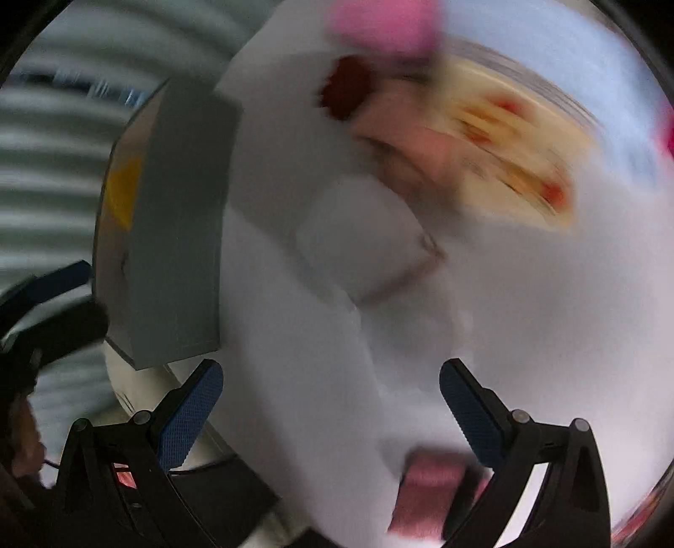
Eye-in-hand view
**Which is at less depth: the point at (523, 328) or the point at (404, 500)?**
the point at (523, 328)

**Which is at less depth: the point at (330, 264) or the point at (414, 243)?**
the point at (414, 243)

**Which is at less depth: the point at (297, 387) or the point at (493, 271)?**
the point at (493, 271)

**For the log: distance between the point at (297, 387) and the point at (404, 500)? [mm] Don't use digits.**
one hundred eighteen millimetres

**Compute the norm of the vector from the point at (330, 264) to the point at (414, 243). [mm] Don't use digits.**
fifty-five millimetres

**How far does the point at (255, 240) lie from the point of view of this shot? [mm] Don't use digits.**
one hundred ninety-five millimetres

